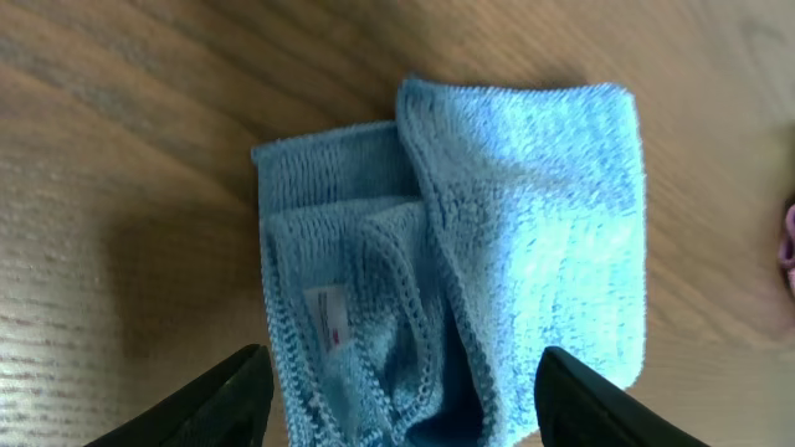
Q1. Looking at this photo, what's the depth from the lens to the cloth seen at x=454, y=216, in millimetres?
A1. 118 millimetres

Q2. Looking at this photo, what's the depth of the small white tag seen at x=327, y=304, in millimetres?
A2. 109 millimetres

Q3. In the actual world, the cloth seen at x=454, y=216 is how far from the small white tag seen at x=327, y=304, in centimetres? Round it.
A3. 4 centimetres

